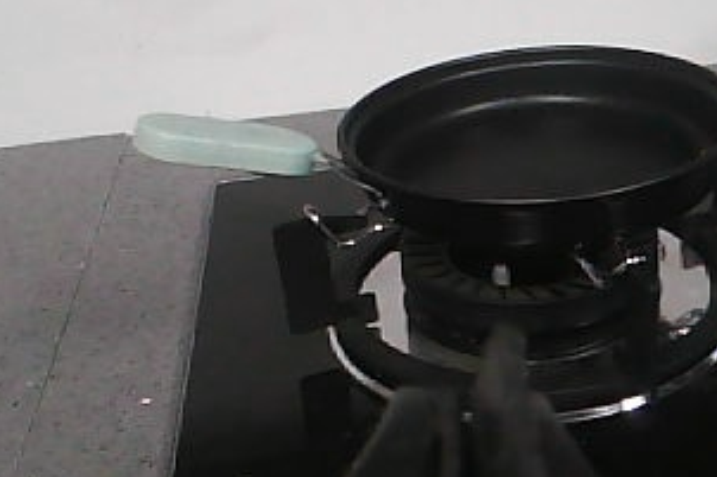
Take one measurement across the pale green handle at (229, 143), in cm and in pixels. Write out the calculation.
Real size ≈ 6.5 cm
Endpoints: (134, 133), (318, 154)
Size in the image = √((318 - 134)² + (154 - 133)²) = 185 px
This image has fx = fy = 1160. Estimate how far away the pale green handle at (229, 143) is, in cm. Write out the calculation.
Distance = focal length · real size / size in the image = 1160 · 6.5 / 185 = 40.8 cm
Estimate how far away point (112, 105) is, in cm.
72.3
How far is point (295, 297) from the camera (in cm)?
46.7
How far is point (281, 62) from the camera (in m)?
0.727
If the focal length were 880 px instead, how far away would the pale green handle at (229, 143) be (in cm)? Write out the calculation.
Distance = focal length · real size / size in the image = 880 · 6.5 / 185 = 30.9 cm
